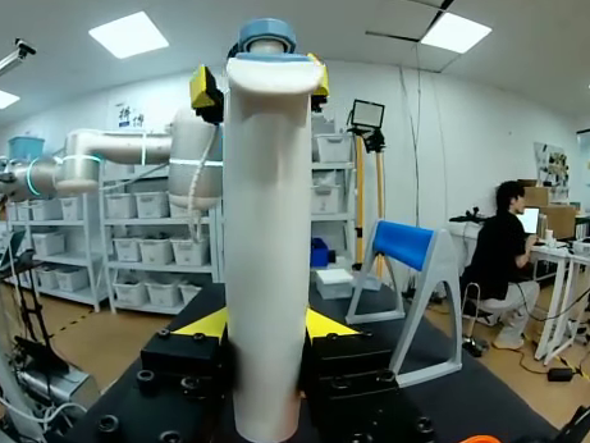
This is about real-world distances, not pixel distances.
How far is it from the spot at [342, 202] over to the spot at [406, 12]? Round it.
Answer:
around 1.9 m
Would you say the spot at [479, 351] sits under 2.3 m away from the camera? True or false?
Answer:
true
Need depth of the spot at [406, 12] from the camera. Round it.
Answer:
around 1.6 m
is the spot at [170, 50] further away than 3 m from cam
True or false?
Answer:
false
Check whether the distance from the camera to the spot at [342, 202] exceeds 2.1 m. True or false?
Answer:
true
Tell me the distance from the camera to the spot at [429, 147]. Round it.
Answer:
around 2.7 m
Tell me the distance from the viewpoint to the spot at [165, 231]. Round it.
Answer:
around 2.6 m
